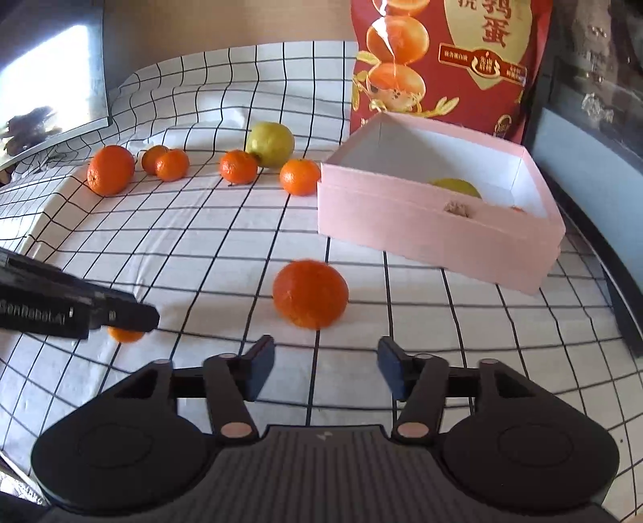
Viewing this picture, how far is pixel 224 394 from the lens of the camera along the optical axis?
0.07 m

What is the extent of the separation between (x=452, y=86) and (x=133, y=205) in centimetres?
42.7

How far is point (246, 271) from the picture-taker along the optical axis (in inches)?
9.17

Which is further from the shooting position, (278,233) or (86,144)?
(86,144)

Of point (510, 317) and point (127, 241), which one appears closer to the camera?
point (510, 317)

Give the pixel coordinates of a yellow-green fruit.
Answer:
(458, 186)

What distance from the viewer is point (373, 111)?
37.1cm

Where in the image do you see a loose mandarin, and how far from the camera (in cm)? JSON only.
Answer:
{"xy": [311, 292], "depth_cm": 16.8}

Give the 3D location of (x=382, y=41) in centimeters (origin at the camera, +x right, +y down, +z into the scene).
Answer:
(7.5, -29.2, 29.8)

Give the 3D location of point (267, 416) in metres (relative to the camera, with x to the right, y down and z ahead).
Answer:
(-0.031, 0.081, 0.150)

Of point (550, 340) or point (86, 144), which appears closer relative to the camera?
point (550, 340)

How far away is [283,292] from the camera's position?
0.569ft

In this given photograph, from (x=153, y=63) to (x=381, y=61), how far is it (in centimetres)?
40.5

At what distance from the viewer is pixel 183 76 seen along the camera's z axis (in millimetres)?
411

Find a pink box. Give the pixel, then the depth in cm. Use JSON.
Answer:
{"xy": [437, 237], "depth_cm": 21.6}

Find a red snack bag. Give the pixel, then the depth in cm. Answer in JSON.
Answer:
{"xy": [445, 63], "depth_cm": 28.0}

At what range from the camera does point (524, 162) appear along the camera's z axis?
28.5 cm

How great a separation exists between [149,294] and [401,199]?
210 millimetres

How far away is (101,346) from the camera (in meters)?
0.17

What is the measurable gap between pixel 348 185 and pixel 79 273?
0.28 metres

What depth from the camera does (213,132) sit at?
0.40 m
